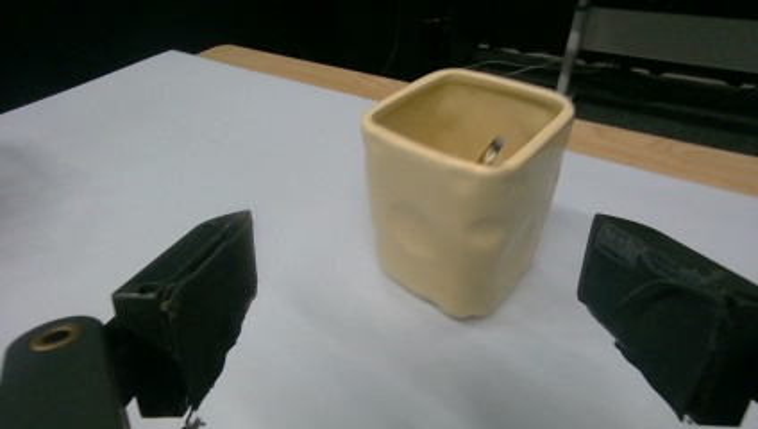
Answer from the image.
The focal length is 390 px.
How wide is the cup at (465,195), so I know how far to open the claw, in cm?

Approximately 9.7cm

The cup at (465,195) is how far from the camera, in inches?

Approximately 6.3in

